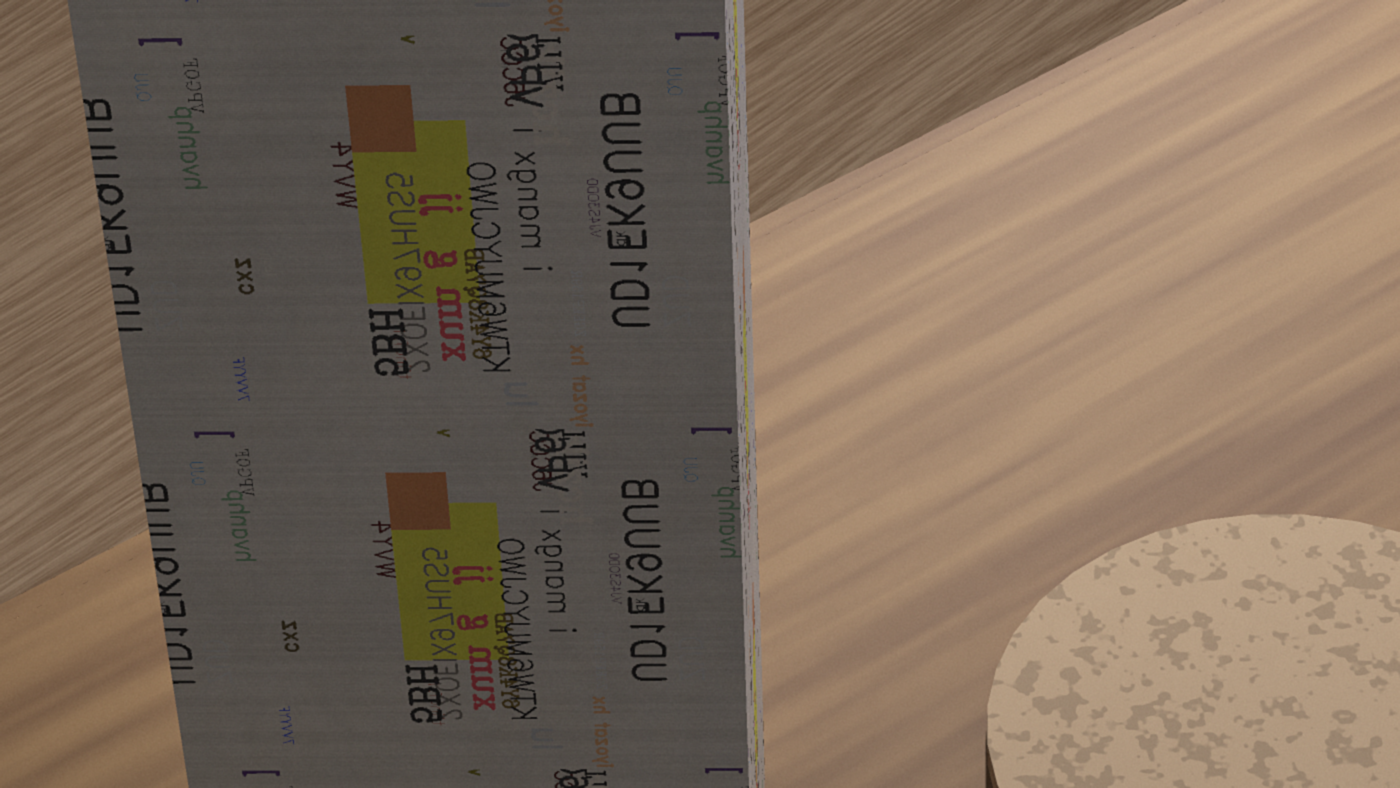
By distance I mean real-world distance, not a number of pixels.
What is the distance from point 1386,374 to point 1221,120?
68 millimetres

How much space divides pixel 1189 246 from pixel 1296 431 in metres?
0.047

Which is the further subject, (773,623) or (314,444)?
(773,623)

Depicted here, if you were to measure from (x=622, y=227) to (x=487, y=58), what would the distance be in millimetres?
27

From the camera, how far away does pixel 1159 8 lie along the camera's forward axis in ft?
9.166

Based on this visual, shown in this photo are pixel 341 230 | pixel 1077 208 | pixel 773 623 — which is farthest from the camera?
pixel 1077 208

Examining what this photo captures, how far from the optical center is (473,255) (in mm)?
499

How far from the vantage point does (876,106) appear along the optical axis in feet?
8.959

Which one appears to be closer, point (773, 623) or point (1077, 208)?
point (773, 623)

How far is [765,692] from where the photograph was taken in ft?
2.200

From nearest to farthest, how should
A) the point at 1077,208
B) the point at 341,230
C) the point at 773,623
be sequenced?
the point at 341,230, the point at 773,623, the point at 1077,208

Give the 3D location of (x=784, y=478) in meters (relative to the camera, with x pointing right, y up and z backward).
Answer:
(0.013, -0.013, -0.705)

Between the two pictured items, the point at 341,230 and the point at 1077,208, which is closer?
the point at 341,230

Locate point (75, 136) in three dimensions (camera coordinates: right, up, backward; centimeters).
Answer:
(-37.7, 15.5, -273.1)

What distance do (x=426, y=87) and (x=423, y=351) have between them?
0.124 ft

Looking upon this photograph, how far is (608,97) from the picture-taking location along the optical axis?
0.483 metres

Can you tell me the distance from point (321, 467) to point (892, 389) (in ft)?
0.695

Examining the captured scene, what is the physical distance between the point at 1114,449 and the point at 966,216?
0.199 ft

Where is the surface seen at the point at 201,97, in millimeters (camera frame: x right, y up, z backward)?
(-53, 32, -484)

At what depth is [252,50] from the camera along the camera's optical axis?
480 mm

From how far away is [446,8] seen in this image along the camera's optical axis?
1.560 ft

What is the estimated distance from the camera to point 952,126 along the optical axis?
0.767m

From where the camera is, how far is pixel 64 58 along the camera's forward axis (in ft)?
9.147
